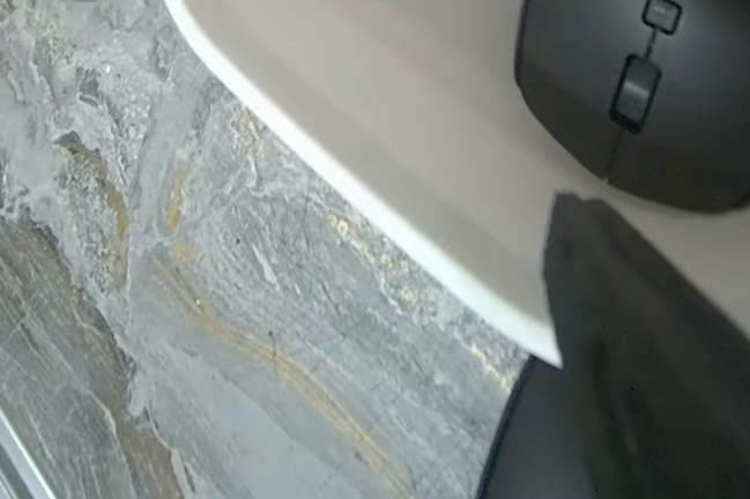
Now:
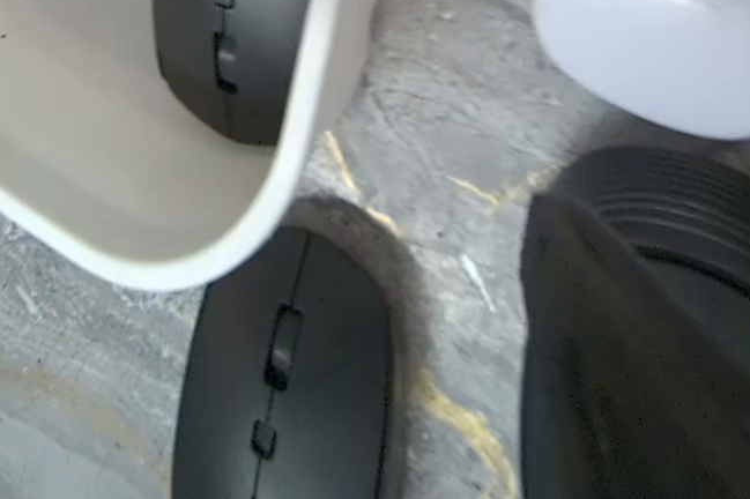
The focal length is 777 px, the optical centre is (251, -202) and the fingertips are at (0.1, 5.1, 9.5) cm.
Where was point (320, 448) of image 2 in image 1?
out of view
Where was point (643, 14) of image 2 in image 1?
out of view
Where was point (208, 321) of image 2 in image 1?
[532, 387]
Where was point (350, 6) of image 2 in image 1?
out of view
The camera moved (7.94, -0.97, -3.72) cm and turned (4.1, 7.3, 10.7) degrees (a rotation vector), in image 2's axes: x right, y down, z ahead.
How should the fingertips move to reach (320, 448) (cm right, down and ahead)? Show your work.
In image 1: out of view, so can't triangulate
Depth by eye: about 18.8 cm
Right of the camera: about 1.7 cm
Down from the camera: about 14.7 cm
From the fingertips = (right, down, depth) - fingertips = (1.7, 14.7, 18.8) - (0.1, 5.1, 9.5) = (1.6, 9.6, 9.3) cm
Between the fingers? no
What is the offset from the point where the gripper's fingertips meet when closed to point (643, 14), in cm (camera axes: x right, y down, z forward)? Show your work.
In image 1: out of view, so can't triangulate
Depth by eye: about 16.6 cm
Right of the camera: about 8.4 cm
Down from the camera: about 4.3 cm
From the fingertips = (right, down, depth) - fingertips = (8.4, 4.3, 16.6) - (0.1, 5.1, 9.5) = (8.3, -0.8, 7.1) cm
Between the fingers? no
